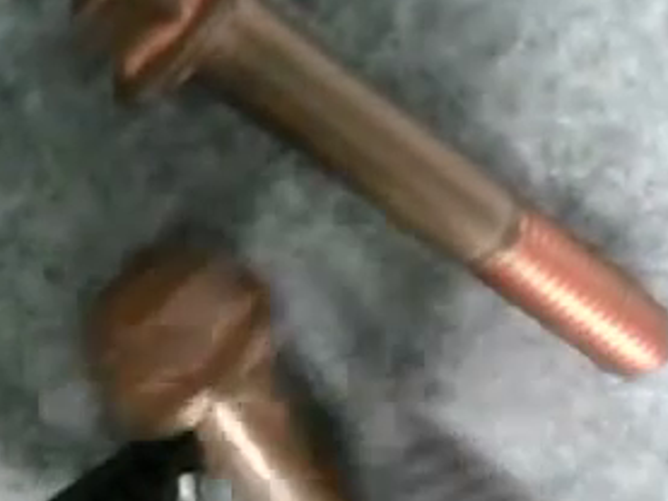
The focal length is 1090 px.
Prompt: Does the copper bolt located at (184, 338) fall at a range of less than 0.06 metres from the camera? Yes or no?
Response: no

Prompt: From where this photo was taken, how far away is the loose bolt located at (367, 140)? Reply in plain English.
Response: As far as I can tell, the loose bolt located at (367, 140) is 0.10 metres from the camera.

Prompt: What's the 3D distance the spot at pixel (510, 367) to the copper bolt located at (184, 338)? Reply in plain English.
Response: The estimated distance from the copper bolt located at (184, 338) to the spot at pixel (510, 367) is 0.04 metres.

Prompt: How far would I have to move to get from the loose bolt located at (367, 140) to the spot at pixel (399, 217) in a straight line? Reply in plain English.
Response: A straight line from the loose bolt located at (367, 140) to the spot at pixel (399, 217) would be 0.01 metres long.

Prompt: Estimate depth: the spot at pixel (73, 196). Reply in plain English.
Response: The picture puts the spot at pixel (73, 196) at a depth of 0.10 metres.

Prompt: What is the depth value of the spot at pixel (27, 112)? Reply in plain English.
Response: The distance between the camera and the spot at pixel (27, 112) comes out to 0.10 metres.

Prompt: How far from the camera would you say the spot at pixel (510, 367) is? Reply in plain English.
Response: The camera is separated from the spot at pixel (510, 367) by 0.12 metres.

Prompt: Could you tell me how far apart the spot at pixel (582, 275) and the spot at pixel (34, 203) really are? Reply in plain English.
Response: The straight-line distance between the spot at pixel (582, 275) and the spot at pixel (34, 203) is 0.06 metres.

